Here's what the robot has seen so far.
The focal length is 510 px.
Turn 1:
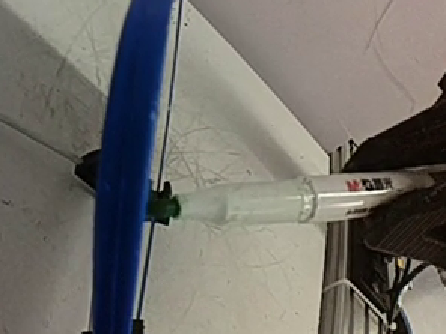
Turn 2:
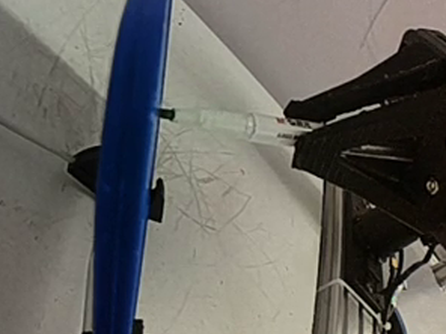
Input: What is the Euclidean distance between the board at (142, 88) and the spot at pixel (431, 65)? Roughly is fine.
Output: 178 mm
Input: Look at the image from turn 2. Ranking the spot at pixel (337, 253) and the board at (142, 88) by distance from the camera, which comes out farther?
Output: the spot at pixel (337, 253)
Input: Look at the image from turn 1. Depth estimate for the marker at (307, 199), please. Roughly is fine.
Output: 106 mm
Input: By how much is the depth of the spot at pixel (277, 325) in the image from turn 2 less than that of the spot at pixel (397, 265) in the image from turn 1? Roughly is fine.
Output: 201 mm
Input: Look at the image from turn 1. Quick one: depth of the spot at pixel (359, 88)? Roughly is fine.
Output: 718 mm
